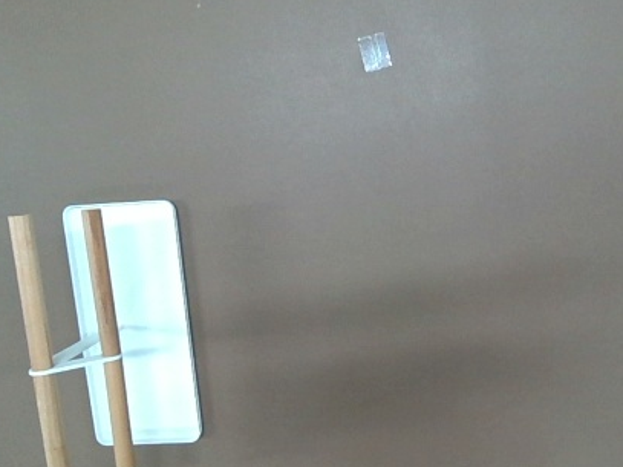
distance camera to pixel column 331, row 75 (millimetres) ... 537
depth reading for pixel column 259, row 273 (millimetres) ... 568
pixel column 178, row 193 z distance from camera (millimetres) ... 570
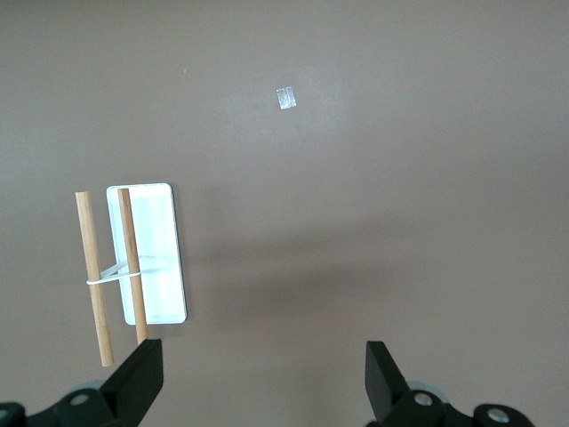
distance camera to pixel column 489, row 74 (millimetres) ... 512
depth reading for pixel column 42, row 102 (millimetres) ... 542
pixel column 193, row 253 z distance from camera (millimetres) ... 574
